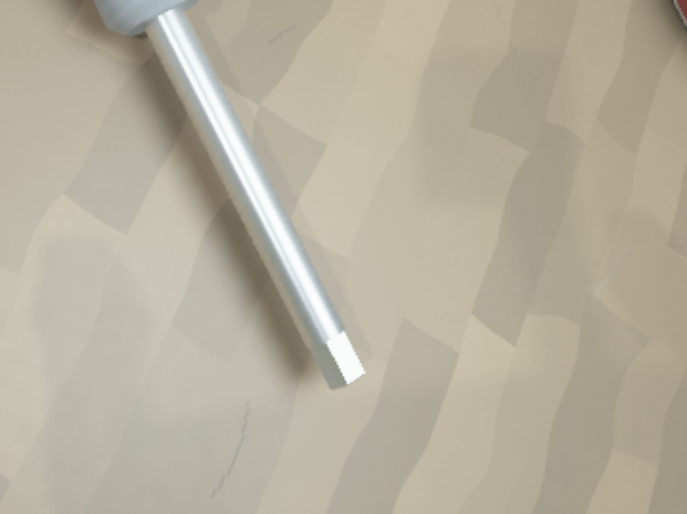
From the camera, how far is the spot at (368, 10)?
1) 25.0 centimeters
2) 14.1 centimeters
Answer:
1) 25.0 centimeters
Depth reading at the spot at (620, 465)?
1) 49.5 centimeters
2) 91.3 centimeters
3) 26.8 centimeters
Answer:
3) 26.8 centimeters
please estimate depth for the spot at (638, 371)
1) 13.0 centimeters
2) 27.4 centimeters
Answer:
2) 27.4 centimeters
